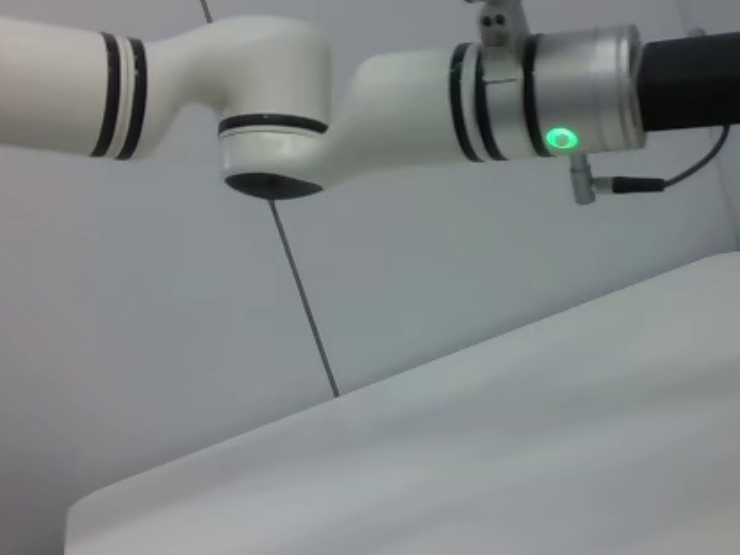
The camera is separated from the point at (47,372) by 33.8 inches.
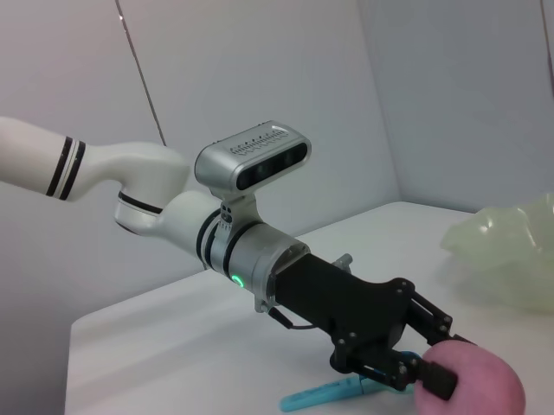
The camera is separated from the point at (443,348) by 13.0 inches.
